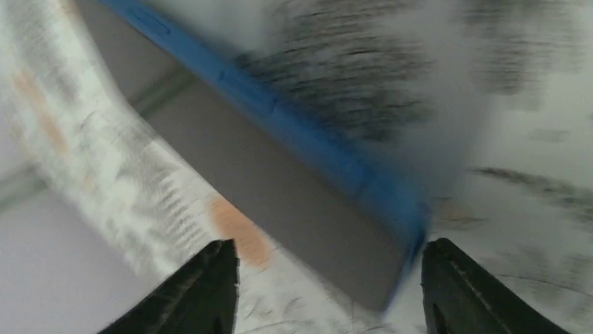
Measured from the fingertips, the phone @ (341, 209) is 0.5 inches away.
